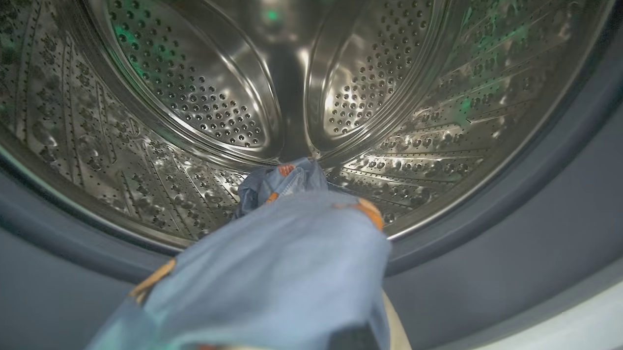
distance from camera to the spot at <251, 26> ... 32 centimetres
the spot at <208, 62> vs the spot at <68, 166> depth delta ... 13 centimetres
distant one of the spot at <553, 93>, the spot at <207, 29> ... The spot at <207, 29>
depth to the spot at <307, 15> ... 32 centimetres
